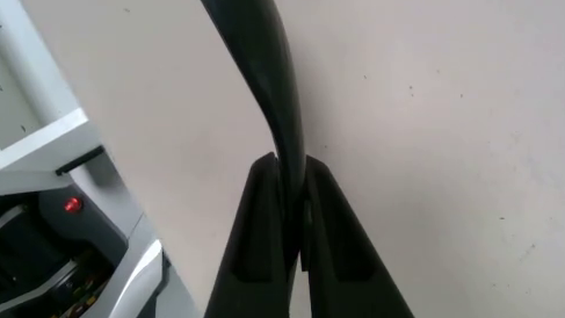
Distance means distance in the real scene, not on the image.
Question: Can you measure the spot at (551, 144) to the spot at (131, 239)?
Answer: Approximately 67.0 centimeters

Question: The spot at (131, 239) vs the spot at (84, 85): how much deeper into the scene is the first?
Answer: Approximately 54.3 centimeters

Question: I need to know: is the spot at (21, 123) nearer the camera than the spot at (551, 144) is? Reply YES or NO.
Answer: NO

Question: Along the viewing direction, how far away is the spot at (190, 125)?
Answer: Approximately 14.4 centimeters

